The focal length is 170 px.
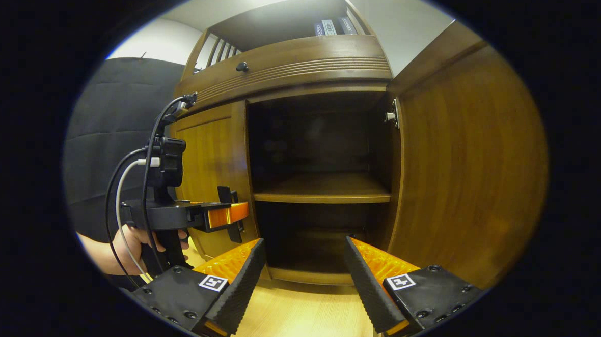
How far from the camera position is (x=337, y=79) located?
238 millimetres

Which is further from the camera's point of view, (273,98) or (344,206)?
(344,206)

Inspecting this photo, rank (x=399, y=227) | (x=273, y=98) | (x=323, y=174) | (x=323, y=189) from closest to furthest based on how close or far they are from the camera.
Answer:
(x=399, y=227) < (x=273, y=98) < (x=323, y=189) < (x=323, y=174)

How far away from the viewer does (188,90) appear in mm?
311

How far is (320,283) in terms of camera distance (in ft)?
1.10

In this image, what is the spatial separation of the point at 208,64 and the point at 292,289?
98.0 cm

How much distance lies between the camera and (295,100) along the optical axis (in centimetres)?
31.9

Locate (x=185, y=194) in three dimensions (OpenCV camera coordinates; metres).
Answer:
(-0.315, 0.079, 0.358)

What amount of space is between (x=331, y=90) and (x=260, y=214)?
0.33 m

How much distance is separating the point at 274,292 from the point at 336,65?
68.3cm

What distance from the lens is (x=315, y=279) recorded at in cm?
34.8

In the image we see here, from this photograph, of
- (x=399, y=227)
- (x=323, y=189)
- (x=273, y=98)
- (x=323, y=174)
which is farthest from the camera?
(x=323, y=174)

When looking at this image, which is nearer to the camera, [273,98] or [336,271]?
[273,98]

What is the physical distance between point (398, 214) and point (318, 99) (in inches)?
11.85

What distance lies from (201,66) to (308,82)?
0.68m

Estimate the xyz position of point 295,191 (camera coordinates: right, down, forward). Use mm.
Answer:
(-10, 55, 344)

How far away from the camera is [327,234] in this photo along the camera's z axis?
0.60 meters

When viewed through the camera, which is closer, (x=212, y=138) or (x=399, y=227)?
(x=399, y=227)

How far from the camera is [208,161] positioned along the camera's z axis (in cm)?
32.0

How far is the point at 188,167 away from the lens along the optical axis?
0.34 m

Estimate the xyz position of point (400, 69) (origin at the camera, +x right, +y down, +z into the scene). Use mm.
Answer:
(173, -201, 196)

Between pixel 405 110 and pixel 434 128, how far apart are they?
77 millimetres

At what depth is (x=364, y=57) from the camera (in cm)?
21.6
